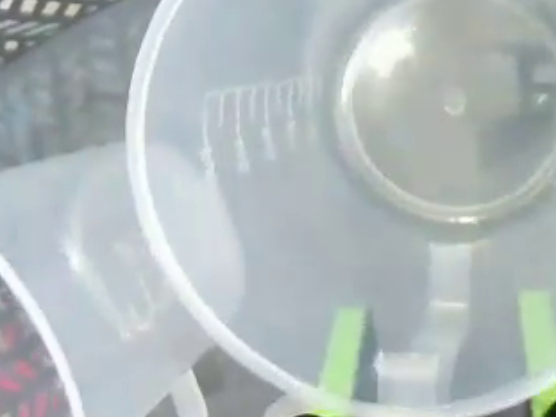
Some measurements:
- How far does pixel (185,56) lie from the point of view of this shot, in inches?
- 4.6 in
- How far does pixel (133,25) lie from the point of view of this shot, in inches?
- 9.4 in
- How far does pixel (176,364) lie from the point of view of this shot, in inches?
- 8.2 in
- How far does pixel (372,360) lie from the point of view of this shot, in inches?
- 4.9 in
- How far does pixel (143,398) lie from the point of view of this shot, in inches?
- 7.2 in
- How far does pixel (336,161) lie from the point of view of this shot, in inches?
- 7.7 in
